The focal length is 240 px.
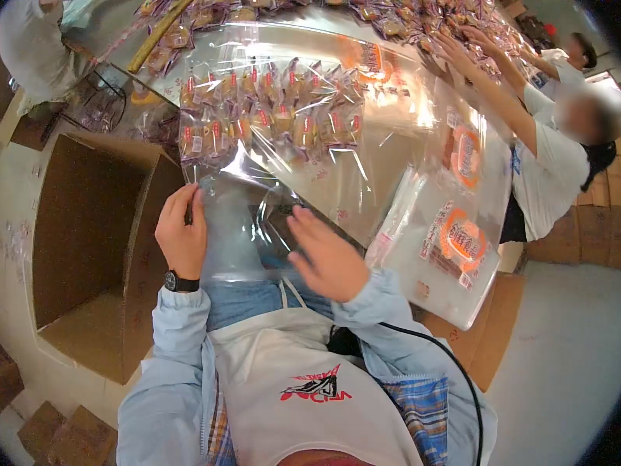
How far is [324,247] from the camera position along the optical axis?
0.331 metres

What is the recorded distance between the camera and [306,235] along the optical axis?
1.136 feet

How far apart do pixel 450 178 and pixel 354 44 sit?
0.408 m

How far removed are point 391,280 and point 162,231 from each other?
0.343 metres

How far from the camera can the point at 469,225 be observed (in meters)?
0.498

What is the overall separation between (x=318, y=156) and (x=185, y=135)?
0.244m

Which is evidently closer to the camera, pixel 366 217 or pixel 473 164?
pixel 366 217

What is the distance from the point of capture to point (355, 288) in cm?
30.7

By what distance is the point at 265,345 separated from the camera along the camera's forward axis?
39.8 cm

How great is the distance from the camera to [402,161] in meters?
0.487

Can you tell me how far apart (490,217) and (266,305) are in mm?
686

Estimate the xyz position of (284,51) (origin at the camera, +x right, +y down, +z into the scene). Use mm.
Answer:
(-49, -396, 410)

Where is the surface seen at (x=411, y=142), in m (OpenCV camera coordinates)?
(0.237, -0.208, 0.491)

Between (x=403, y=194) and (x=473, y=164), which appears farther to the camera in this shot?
(x=473, y=164)

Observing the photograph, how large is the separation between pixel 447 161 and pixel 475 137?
186 millimetres

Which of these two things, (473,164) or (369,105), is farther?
(473,164)

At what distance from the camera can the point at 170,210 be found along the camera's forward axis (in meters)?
0.298

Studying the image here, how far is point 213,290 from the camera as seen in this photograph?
0.430m

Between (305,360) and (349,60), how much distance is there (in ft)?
2.073

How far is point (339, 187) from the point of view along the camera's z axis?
0.451 m

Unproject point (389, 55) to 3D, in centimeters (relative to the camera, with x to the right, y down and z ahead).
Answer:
(21.5, -45.5, 46.8)
